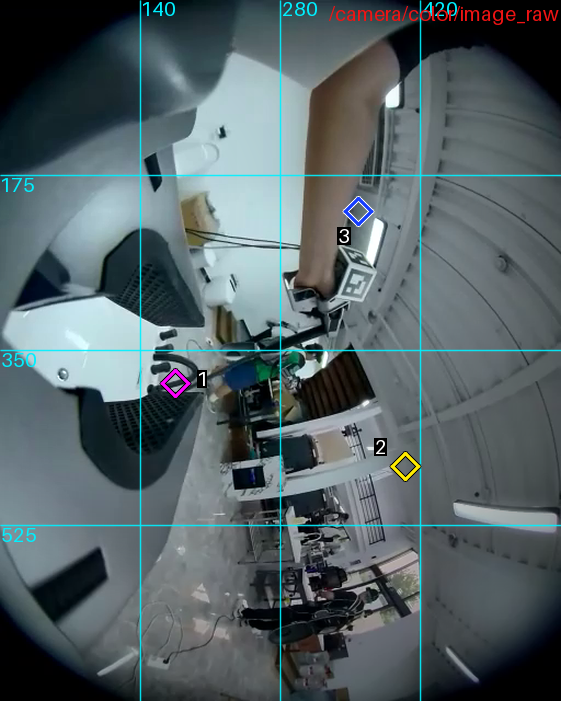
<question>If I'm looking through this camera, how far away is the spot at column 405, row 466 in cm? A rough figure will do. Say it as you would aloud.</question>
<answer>One hundred ninety-eight centimetres.</answer>
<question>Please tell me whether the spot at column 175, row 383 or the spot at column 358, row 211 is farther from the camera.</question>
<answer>The spot at column 358, row 211.</answer>
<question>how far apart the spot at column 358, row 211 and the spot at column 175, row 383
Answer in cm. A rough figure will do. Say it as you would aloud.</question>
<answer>Three hundred forty centimetres.</answer>
